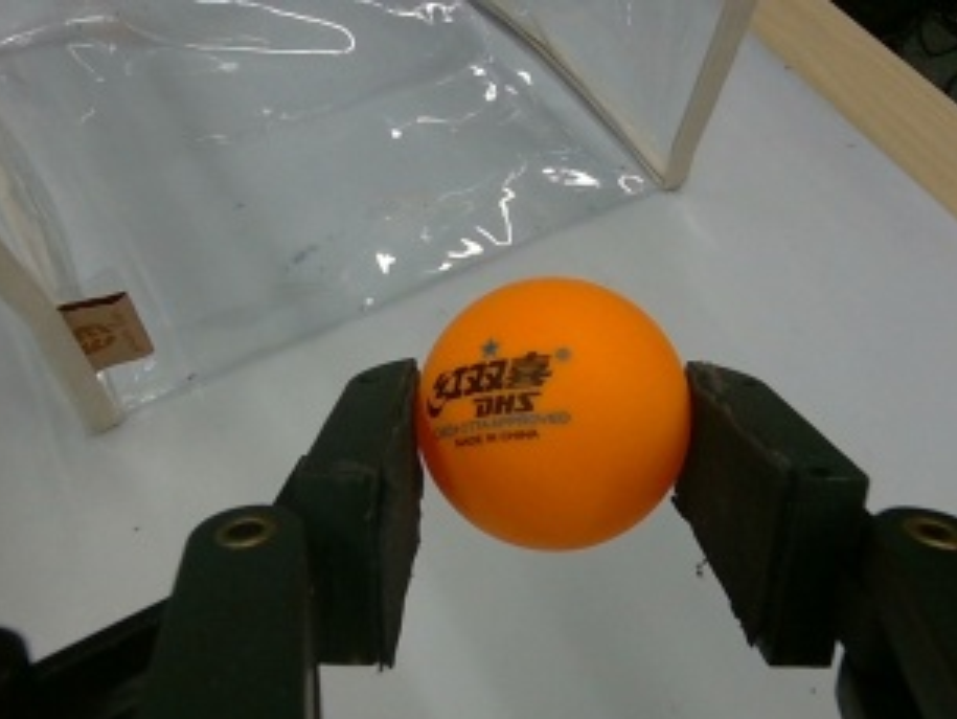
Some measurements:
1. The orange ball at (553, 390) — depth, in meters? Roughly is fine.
Looks like 0.07 meters.
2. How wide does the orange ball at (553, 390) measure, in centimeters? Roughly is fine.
I'd estimate 3 centimeters.
